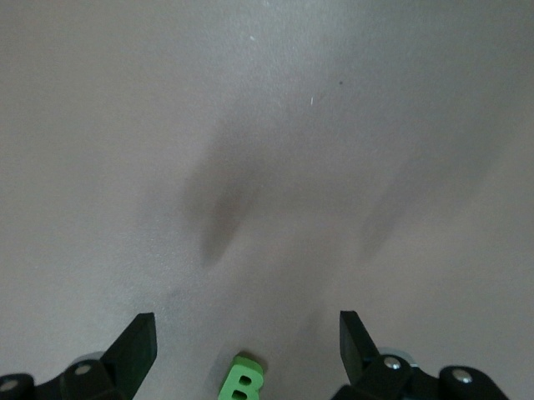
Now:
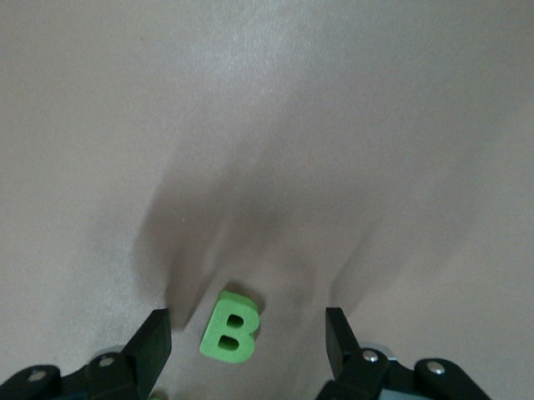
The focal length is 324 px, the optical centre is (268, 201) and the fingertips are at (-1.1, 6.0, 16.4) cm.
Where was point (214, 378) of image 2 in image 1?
out of view
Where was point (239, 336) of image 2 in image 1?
[247, 391]
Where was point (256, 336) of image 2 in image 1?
[260, 390]
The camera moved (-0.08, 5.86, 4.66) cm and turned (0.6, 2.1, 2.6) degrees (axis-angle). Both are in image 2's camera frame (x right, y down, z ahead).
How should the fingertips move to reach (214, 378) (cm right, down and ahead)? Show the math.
Same point in image 1: out of view, so can't triangulate
Depth by eye ≈ 16.5 cm
Right of the camera = (x − centre x) × depth ÷ focal length = (214 − 268) × 16.5 ÷ 324 = -2.8 cm
Down from the camera = (y − centre y) × depth ÷ focal length = (378 − 201) × 16.5 ÷ 324 = 9.0 cm
From the fingertips = (right, down, depth) − fingertips = (-2.8, 9.0, 16.5) − (-1.1, 6.0, 16.4) = (-1.7, 3.0, 0.1) cm
Would the fingertips close on that exact spot? no
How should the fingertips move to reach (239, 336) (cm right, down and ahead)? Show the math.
Same point in image 1: (247, 391)
Lens distortion: small
Without the rotation = (247, 391) rotated by (-0.6, -2.1, -2.6) degrees = (244, 397)
Disparity in y = 397 − 336 = 61 px
Pixels from centre = 397 − 201 = 196 px
Depth = (focal length × move down − pixels from centre × move ahead) ÷ disparity = (324 × 5.86 − 196 × 4.66) ÷ 61 = (1898.64 − 913.36) ÷ 61 = 985.28 ÷ 61 = 16.2 cm
Right of the camera = (x − centre x) × depth ÷ focal length = (239 − 268) × 16.2 ÷ 324 = -1.4 cm
Down from the camera = (y − centre y) × depth ÷ focal length = (336 − 201) × 16.2 ÷ 324 = 6.8 cm
From the fingertips = (right, down, depth) − fingertips = (-1.4, 6.8, 16.2) − (-1.1, 6.0, 16.4) = (-0.3, 0.8, -0.2) cm
Would the fingertips close on that exact spot? yes
